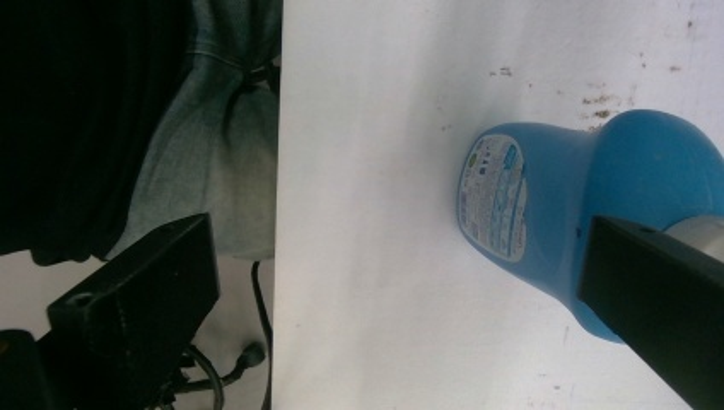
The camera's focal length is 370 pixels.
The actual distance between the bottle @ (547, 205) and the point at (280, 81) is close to 19.9 centimeters.
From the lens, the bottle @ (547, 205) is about 15.3 centimeters away.
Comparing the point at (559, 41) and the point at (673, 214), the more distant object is the point at (559, 41).
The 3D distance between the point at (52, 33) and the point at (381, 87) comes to 23.7 centimeters.
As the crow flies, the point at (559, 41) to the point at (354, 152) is 17.0 centimeters.
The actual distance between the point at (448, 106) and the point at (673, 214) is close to 19.6 centimeters.
